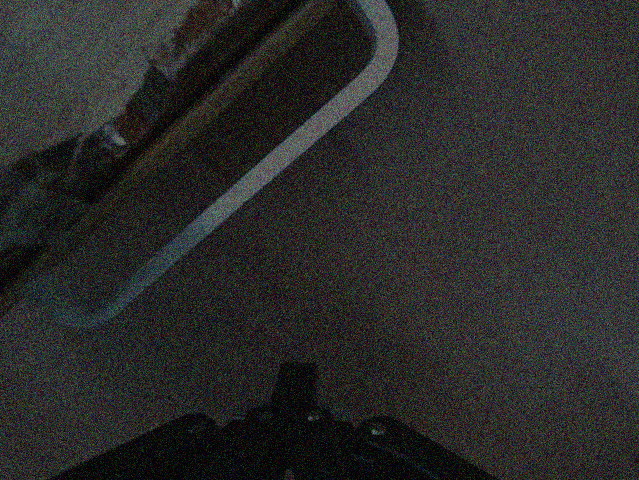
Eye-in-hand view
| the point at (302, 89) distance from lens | 26 cm. |
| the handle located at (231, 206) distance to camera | 14 cm. |
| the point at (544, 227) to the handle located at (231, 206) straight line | 24 cm. |
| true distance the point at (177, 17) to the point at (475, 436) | 36 cm. |
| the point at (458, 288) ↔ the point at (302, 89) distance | 19 cm. |
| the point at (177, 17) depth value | 10 cm. |
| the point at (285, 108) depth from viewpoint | 27 cm. |
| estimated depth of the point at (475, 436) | 33 cm. |
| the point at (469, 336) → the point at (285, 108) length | 22 cm. |
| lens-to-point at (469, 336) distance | 30 cm. |
